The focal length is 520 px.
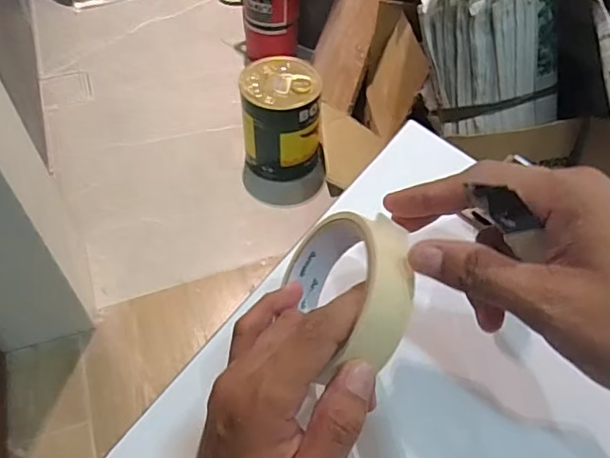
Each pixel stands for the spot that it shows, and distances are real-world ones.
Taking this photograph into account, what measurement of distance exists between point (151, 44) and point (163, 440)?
4.027 feet

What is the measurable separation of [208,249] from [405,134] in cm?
74.4

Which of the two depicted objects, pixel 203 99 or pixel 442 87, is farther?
pixel 203 99

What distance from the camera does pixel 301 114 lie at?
1.017 metres

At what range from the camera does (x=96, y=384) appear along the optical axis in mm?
884

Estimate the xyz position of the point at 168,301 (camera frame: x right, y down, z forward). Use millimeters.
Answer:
(-254, 136, 975)

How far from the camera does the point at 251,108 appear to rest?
3.336 ft

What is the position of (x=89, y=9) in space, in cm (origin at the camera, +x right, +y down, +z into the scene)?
(-63.4, -64.5, 154.2)

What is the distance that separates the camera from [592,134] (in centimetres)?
74.3

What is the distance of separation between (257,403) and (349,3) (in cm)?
102.8

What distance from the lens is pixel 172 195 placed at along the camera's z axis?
105.7 centimetres

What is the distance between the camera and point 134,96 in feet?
4.255

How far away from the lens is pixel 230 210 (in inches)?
43.60

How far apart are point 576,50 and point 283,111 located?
50.1 cm

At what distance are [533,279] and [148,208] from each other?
91.5 centimetres

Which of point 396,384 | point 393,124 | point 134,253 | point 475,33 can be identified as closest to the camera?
point 396,384

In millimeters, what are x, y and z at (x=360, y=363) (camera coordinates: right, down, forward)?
(25, 61, 237)

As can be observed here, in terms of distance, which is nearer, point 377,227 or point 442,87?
point 377,227

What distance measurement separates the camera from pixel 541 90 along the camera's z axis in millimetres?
707

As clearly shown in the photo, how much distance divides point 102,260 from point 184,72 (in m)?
0.594

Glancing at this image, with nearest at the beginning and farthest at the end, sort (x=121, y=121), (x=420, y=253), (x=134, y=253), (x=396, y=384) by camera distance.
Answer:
(x=420, y=253), (x=396, y=384), (x=134, y=253), (x=121, y=121)

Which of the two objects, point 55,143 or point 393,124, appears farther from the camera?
point 55,143

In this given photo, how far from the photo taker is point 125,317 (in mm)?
934
